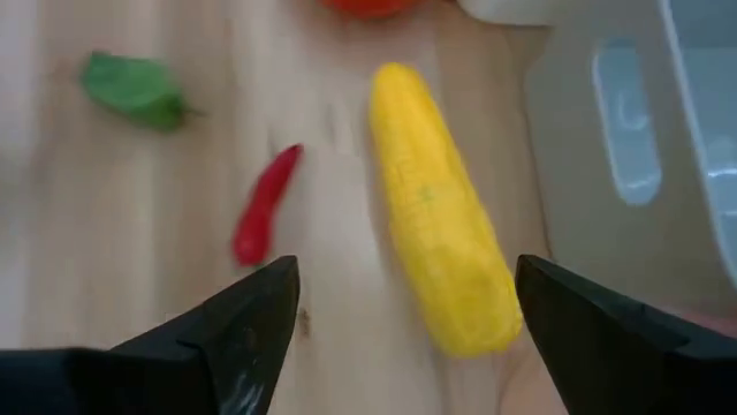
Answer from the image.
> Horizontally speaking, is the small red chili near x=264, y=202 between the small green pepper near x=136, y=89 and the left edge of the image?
no
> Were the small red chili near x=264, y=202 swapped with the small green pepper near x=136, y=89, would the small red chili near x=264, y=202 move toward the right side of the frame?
no
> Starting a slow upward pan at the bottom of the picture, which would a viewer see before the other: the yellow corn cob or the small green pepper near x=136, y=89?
the yellow corn cob
